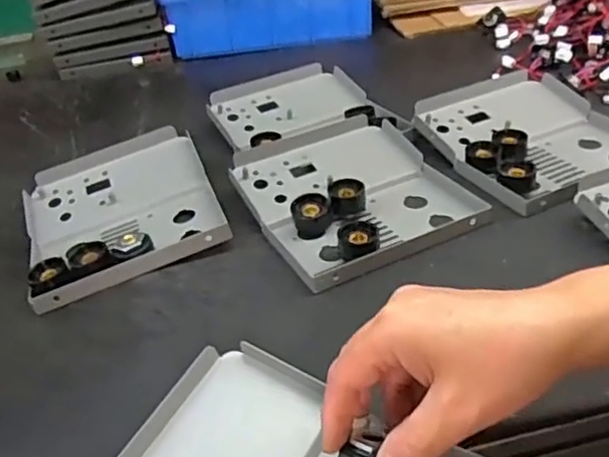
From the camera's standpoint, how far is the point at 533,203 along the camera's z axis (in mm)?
497

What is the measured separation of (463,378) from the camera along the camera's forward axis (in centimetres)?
25.5

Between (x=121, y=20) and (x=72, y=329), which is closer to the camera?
(x=72, y=329)

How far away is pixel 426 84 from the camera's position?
2.777 feet

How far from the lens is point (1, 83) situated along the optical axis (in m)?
0.927

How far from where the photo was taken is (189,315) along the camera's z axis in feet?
1.432

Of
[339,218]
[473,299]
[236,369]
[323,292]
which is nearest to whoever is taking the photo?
[473,299]

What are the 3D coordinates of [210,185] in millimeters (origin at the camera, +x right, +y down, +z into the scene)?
(-82, -38, 561)

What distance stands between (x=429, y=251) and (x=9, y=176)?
1.553ft

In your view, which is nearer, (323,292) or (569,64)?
(323,292)

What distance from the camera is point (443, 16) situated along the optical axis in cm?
90.7

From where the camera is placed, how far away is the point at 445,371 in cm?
25.9

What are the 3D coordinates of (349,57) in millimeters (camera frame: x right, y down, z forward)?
(61, -233, 880)

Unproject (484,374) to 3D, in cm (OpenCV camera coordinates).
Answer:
(7.2, 5.8, 25.3)

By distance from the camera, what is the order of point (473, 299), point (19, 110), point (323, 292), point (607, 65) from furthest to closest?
point (19, 110) → point (607, 65) → point (323, 292) → point (473, 299)

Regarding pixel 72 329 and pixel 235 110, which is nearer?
pixel 72 329

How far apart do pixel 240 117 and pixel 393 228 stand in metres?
0.255

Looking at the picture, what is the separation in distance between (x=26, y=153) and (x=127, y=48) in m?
0.246

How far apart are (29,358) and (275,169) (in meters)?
0.249

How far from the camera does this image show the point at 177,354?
1.338 ft

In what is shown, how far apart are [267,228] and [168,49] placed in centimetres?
50.0

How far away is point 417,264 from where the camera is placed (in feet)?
1.499

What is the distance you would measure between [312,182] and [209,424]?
0.259 metres
